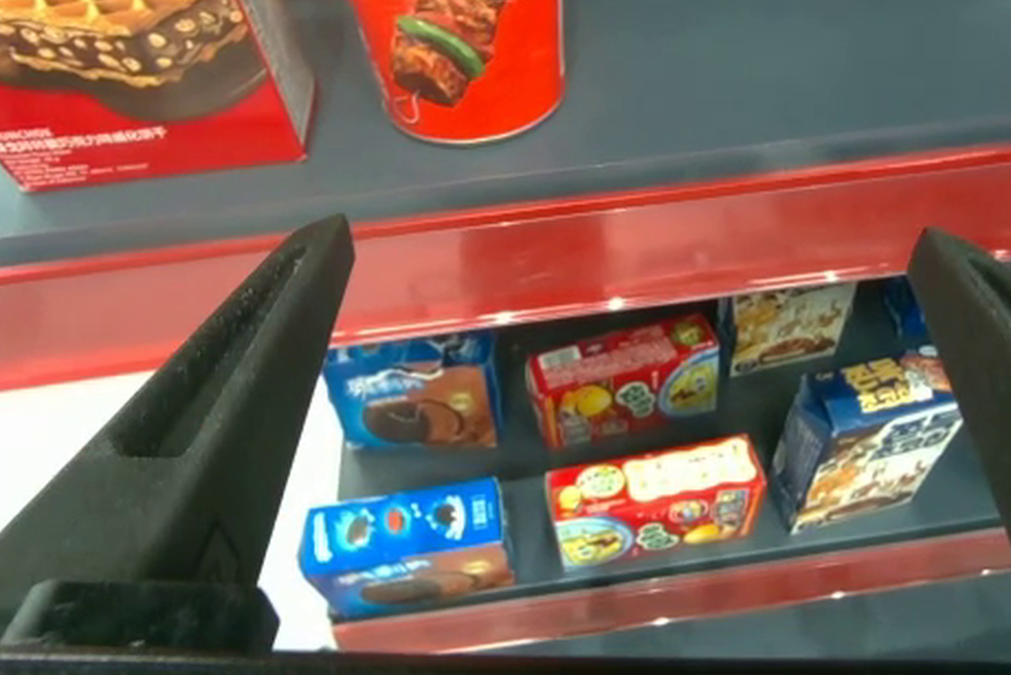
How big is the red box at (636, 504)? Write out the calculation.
Real size ≈ 13.8 cm
Opposite edges: (554, 521), (763, 480)
Size in the image = √((763 − 554)² + (521 − 480)²) = 213 px
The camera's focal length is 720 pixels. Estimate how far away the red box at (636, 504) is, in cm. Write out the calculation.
Distance = focal length × real size / size in the image = 720 × 13.8 / 213 = 46.6 cm
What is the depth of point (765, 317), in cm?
55.1
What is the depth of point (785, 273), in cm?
23.0
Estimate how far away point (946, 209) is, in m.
0.23
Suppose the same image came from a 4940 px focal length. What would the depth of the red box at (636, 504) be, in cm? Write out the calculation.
Distance = focal length × real size / size in the image = 4940 × 13.8 / 213 = 320.1 cm
